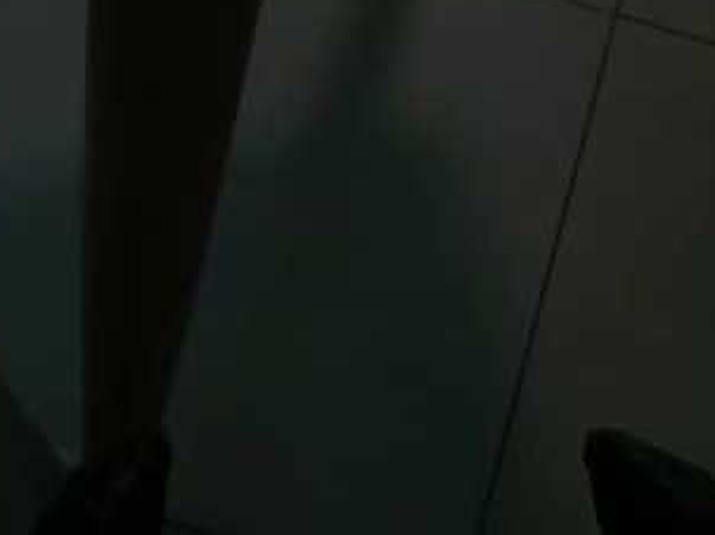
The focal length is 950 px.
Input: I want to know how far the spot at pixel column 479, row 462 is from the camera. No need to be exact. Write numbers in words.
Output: Six hundred ninety-nine millimetres.
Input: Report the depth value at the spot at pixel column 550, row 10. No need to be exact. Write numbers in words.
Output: Eight hundred seventy-nine millimetres.
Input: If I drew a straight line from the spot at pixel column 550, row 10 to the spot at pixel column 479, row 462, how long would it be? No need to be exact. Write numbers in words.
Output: Four hundred twenty-three millimetres.
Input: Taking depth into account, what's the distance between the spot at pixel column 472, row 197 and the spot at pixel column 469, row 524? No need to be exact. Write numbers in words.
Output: Two hundred seventy-one millimetres.
